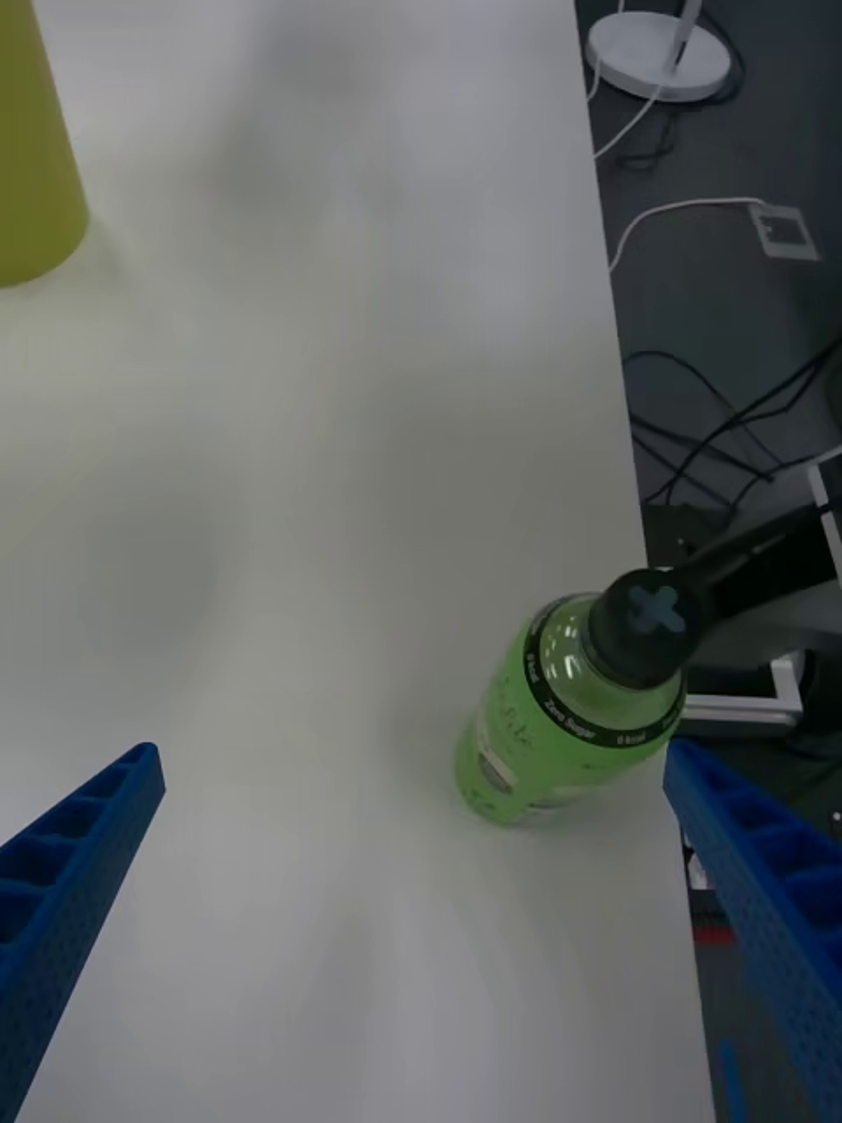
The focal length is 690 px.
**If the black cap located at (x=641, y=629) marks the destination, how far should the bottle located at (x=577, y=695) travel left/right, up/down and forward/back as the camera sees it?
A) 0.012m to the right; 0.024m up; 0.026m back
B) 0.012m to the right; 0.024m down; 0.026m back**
A

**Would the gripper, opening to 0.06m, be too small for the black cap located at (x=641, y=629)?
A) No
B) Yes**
A

